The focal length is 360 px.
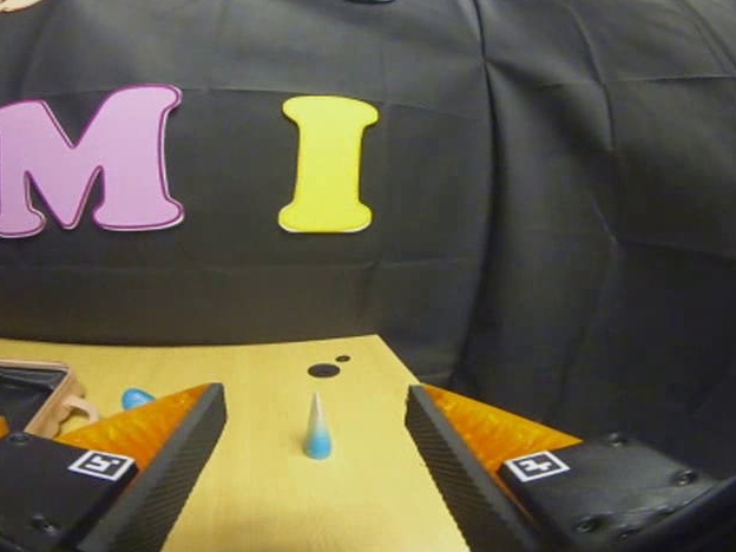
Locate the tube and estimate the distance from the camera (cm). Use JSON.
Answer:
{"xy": [317, 426], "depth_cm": 36.6}

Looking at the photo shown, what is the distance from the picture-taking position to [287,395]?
0.501 m

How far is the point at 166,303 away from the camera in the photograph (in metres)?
0.561

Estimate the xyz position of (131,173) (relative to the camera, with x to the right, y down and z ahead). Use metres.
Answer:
(-0.362, -0.184, 0.444)

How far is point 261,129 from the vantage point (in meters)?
0.502

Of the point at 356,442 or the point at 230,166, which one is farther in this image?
the point at 230,166

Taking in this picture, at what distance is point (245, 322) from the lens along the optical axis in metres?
0.633

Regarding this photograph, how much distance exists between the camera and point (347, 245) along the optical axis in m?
0.641

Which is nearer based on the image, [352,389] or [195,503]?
[195,503]

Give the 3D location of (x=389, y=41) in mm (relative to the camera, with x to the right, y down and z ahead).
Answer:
(65, -482, 512)

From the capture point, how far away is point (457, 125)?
628 mm

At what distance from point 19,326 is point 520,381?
1.110 metres

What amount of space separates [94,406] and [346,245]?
1.698ft

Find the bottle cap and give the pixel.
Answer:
[136, 398]

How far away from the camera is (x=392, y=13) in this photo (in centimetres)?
48.7

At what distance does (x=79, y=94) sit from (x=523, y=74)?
2.789 ft

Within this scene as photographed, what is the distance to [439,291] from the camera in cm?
76.5

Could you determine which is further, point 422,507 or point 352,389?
point 352,389

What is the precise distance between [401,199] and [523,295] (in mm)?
346
